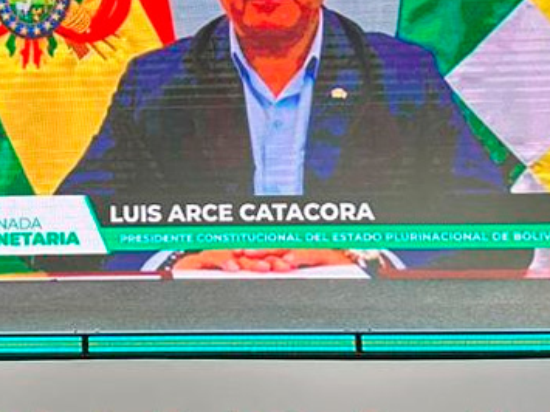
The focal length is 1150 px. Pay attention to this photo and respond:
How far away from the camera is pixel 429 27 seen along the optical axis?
6.28 metres

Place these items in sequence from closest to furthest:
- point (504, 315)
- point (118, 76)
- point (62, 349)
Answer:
point (62, 349), point (504, 315), point (118, 76)

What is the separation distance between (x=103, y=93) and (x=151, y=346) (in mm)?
4145

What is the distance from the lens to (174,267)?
20.1ft

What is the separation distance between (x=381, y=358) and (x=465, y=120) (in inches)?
166

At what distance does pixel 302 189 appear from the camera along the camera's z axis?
6219 millimetres

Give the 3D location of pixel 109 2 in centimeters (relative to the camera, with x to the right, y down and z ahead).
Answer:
(-89, -110, 612)

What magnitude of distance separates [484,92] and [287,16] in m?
1.09

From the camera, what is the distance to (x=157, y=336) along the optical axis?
213 cm

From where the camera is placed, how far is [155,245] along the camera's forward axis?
614cm

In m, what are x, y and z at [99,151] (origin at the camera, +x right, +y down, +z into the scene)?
(-0.94, -0.29, 6.13)

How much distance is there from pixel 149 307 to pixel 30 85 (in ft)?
6.35

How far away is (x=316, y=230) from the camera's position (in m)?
6.19

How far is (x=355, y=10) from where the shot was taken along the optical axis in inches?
246

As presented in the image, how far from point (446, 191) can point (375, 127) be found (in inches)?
19.4

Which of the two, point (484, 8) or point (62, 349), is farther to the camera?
point (484, 8)

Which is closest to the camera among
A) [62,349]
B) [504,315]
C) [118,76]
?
[62,349]

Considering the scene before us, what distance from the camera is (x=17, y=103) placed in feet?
19.9

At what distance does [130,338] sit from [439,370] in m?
0.56

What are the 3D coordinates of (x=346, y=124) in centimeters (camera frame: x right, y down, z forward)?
(36, -44, 624)

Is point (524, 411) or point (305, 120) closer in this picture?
point (524, 411)

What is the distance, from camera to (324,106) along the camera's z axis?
246 inches

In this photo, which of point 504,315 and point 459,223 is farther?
point 459,223
